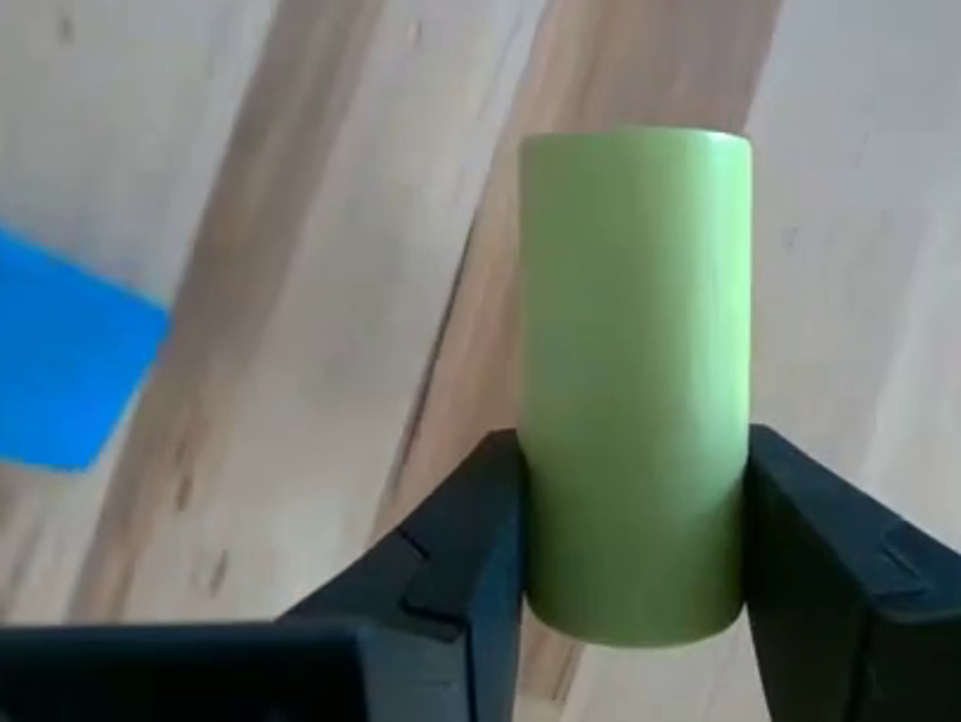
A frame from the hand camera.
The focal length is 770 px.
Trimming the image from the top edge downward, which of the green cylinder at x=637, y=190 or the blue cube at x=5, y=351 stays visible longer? The blue cube
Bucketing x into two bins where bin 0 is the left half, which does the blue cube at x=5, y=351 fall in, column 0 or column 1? Column 0
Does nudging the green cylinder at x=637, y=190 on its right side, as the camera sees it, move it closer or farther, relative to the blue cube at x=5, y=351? Closer
